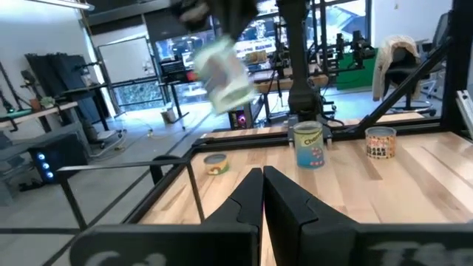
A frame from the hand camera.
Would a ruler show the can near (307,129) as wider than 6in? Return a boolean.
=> false
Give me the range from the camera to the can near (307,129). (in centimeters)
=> approx. 55.7cm
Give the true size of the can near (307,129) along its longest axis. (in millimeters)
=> approx. 112mm
